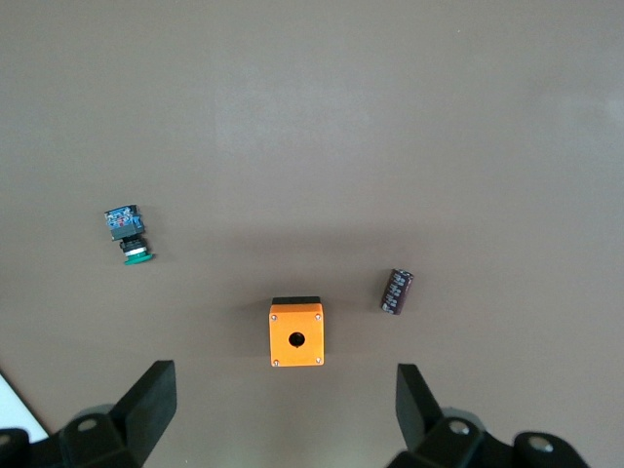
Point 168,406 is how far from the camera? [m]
Approximately 0.144 metres.
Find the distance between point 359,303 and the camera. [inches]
Approximately 22.4 inches.
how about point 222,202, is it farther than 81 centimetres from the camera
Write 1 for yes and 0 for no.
0
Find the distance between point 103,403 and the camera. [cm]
Approximately 58.4 centimetres.
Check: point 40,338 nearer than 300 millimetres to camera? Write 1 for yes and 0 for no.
0
